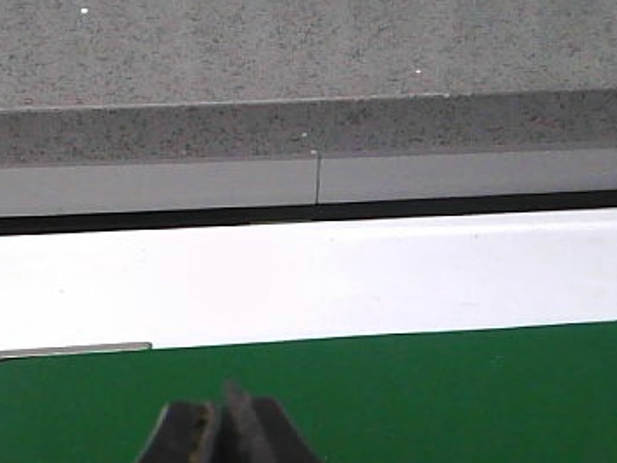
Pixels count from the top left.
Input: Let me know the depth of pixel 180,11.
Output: Approximately 63.8 centimetres.
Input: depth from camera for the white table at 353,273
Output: Approximately 54.9 centimetres.
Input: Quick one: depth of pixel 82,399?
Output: The depth is 36.4 centimetres.
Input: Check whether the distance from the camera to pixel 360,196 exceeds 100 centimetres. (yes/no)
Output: no
